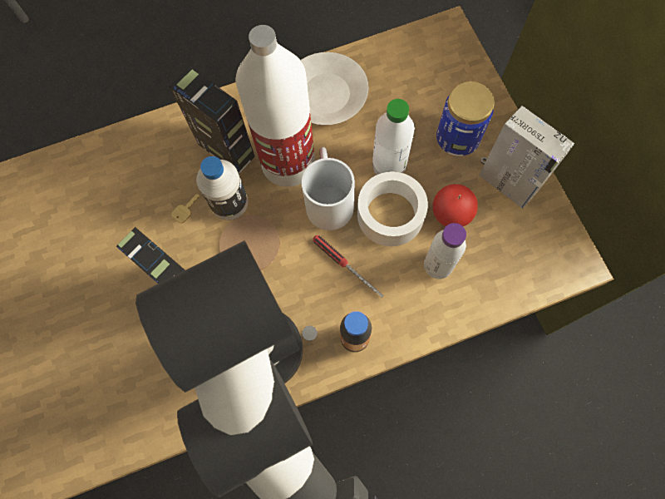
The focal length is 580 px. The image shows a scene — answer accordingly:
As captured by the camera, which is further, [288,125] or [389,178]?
[389,178]

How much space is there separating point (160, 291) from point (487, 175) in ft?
2.03

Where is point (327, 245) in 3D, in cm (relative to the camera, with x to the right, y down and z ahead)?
(-0.7, -0.6, 88.7)

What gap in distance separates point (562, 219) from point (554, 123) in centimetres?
39.5

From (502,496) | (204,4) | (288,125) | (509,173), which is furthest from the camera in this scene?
(204,4)

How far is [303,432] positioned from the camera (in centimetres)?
51.1

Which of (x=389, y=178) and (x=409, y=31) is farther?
(x=409, y=31)

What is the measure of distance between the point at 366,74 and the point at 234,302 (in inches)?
26.47

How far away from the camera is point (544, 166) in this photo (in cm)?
78.9

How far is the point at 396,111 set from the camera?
78.1cm

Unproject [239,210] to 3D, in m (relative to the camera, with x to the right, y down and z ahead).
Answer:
(-0.144, -0.060, 0.903)

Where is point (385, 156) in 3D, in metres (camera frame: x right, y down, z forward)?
(0.078, -0.138, 0.863)

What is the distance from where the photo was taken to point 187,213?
920 mm

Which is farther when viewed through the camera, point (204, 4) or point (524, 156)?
point (204, 4)

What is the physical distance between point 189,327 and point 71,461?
1.712 ft

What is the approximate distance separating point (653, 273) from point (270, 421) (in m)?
0.87

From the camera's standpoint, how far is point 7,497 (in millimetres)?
798

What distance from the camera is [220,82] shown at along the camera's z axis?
1.95 meters

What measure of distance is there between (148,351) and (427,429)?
971 millimetres

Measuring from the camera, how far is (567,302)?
146.2 cm

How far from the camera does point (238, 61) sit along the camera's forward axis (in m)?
1.98

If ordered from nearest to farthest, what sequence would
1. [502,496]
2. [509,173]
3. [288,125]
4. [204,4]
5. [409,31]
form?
[288,125] → [509,173] → [409,31] → [502,496] → [204,4]

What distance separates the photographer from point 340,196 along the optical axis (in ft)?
3.02
